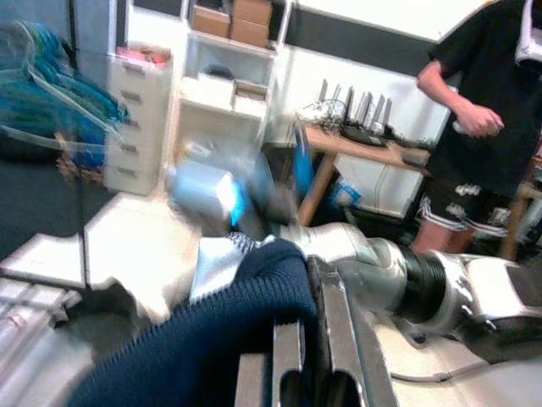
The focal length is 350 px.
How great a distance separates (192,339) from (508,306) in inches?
11.08

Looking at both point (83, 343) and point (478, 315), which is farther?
point (83, 343)

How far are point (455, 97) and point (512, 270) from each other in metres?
1.111

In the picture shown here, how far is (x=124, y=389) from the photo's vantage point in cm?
6.9

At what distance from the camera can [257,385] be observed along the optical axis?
0.204 ft

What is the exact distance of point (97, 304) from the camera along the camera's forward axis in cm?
97.0

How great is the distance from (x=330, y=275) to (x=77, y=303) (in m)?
1.064

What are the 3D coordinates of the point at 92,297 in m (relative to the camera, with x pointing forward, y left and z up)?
(0.961, 0.512, -0.262)

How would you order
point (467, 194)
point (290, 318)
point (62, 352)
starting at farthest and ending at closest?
point (467, 194)
point (62, 352)
point (290, 318)

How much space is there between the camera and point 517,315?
0.849 feet

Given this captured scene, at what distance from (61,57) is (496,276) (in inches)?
35.37

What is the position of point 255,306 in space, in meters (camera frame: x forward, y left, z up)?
(0.071, 0.004, -0.021)

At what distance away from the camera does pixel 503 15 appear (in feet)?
3.776

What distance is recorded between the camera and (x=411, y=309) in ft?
0.956

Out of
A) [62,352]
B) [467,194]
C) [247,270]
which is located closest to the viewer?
[247,270]

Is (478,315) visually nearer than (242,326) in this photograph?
No

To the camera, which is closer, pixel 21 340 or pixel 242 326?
pixel 242 326

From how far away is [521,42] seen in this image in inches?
43.54

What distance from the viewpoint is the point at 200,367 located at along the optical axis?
0.072 m

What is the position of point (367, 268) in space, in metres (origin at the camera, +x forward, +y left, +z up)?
(0.279, -0.075, -0.052)

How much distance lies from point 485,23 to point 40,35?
4.429ft

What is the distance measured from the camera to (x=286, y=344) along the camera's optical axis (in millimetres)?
66

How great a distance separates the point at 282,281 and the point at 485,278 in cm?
28.0
